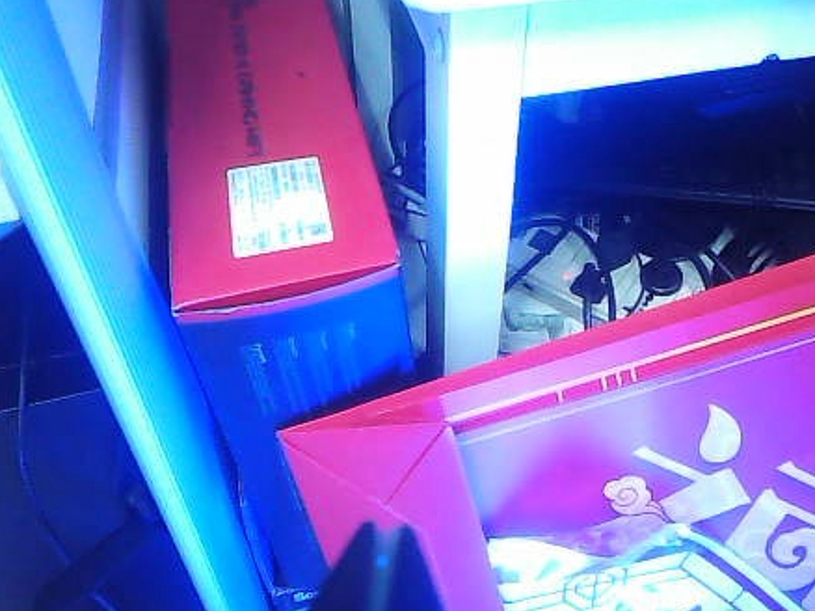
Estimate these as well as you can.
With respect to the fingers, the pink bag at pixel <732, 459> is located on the right.
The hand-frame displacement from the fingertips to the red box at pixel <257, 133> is 11.6 cm to the left, 12.4 cm down and 38.1 cm forward.
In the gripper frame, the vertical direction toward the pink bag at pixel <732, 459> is down.
